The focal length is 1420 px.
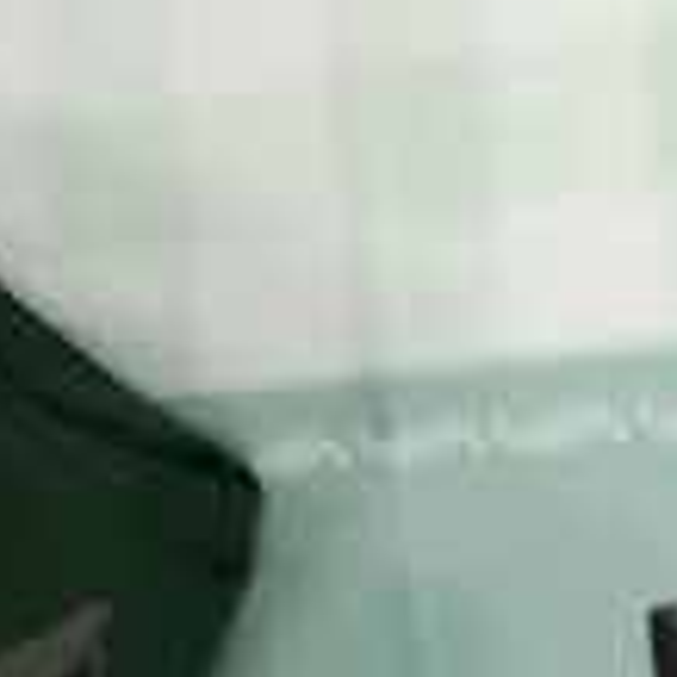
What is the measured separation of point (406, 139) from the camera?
36.0 centimetres

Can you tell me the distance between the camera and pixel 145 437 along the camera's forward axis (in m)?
0.378

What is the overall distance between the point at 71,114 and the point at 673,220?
6.32 inches

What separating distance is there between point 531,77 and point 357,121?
4.5 cm

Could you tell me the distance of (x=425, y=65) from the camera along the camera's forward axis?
1.177 feet

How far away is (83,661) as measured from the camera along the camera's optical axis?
0.180 m

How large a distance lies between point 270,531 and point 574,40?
0.148m

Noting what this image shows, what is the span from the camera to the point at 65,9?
0.383 metres

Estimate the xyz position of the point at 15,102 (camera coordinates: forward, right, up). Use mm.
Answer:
(386, -87, 63)

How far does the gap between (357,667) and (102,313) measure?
0.115 meters

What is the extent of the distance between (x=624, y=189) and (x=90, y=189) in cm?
14.1

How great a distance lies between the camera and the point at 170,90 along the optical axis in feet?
1.239

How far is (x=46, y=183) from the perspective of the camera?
38.4 centimetres

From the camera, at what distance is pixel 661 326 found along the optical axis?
343 mm

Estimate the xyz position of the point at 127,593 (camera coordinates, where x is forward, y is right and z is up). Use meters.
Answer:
(0.373, -0.055, -0.067)

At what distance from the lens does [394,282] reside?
1.184 feet

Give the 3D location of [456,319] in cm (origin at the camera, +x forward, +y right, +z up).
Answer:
(35.7, 3.0, 0.5)

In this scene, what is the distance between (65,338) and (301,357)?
6.5cm
